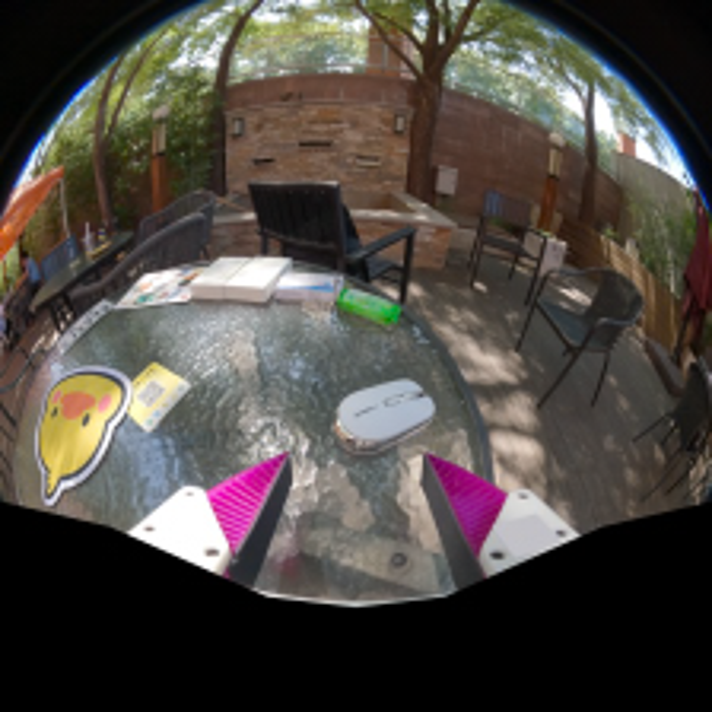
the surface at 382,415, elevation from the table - 2.0 cm
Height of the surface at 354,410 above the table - 2.1 cm
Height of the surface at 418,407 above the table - 1.6 cm
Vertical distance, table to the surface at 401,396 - 1.9 cm
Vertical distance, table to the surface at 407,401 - 1.8 cm
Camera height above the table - 22.0 cm
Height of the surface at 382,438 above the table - 1.7 cm
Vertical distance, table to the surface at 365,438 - 1.9 cm
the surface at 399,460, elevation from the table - 0.0 cm
